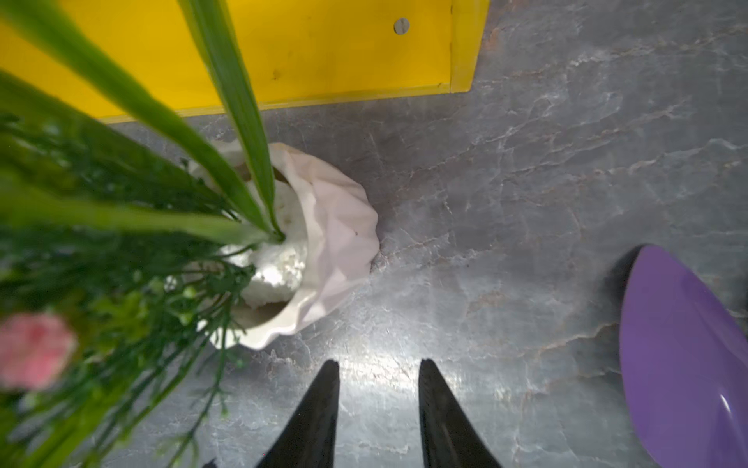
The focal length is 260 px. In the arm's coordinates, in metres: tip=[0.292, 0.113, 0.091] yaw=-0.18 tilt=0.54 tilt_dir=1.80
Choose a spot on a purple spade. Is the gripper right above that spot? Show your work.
Purple spade: at (684, 345)
Going straight down, the gripper lands at: (405, 313)
Error right in the picture ≈ 0.136 m
Error up in the picture ≈ 0.000 m
Picture right, in the arm's axes = (cos(yaw), sin(yaw)) = (cos(-0.18), sin(-0.18)) = (0.984, -0.179)
Picture up, in the arm's axes = (-sin(yaw), cos(yaw)) = (0.179, 0.984)
Move = error right · picture right + error up · picture up = 0.136 · (0.984, -0.179) + 0.000 · (0.179, 0.984) = (0.134, -0.024) m
Target = tip + move = (0.292, 0.113) + (0.134, -0.024) = (0.426, 0.089) m
Distance to move = √(0.134² + (-0.024)²) = 0.136 m
Lined up (within 0.02 m)? 0.136 ≥ 0.02, so no
